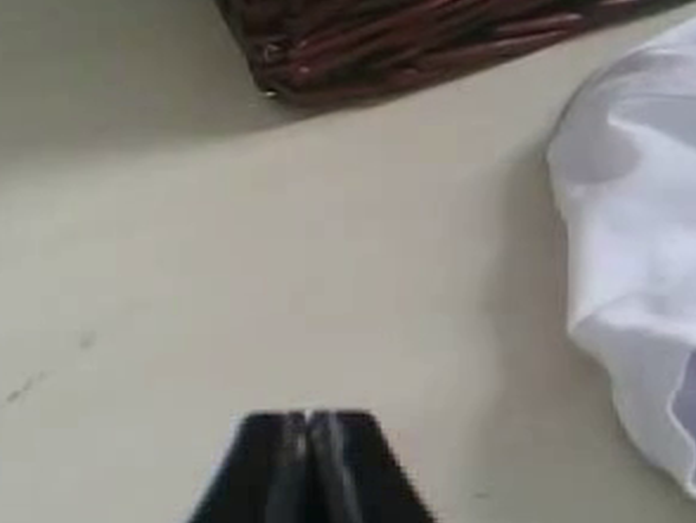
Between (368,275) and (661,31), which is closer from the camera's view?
(368,275)

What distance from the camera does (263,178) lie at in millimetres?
439

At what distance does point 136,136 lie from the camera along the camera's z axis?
1.553 ft

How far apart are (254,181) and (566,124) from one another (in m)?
0.12

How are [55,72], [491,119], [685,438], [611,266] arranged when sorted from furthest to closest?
[55,72] → [491,119] → [611,266] → [685,438]

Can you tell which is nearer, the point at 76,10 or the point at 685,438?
the point at 685,438

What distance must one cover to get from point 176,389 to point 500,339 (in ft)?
0.33

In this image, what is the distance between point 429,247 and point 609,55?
134mm

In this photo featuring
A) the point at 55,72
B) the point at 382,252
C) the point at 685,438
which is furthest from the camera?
the point at 55,72

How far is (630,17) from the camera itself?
0.49m

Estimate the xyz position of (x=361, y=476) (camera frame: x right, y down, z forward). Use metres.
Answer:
(0.001, 0.018, 0.101)

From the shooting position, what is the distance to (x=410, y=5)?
17.54 inches

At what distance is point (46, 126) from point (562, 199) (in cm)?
22.6

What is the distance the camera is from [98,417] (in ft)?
1.17

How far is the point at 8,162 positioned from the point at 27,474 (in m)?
0.17

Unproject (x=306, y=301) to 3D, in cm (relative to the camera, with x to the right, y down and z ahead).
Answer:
(-1.4, 1.3, 38.4)

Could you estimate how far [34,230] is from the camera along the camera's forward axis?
0.43 metres

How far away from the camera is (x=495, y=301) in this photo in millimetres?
373

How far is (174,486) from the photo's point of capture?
33.4 cm

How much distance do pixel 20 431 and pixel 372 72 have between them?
0.20 metres

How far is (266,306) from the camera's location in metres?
0.39

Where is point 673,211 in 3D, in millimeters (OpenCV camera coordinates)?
(102, -16, 370)

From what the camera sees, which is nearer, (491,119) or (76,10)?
(491,119)
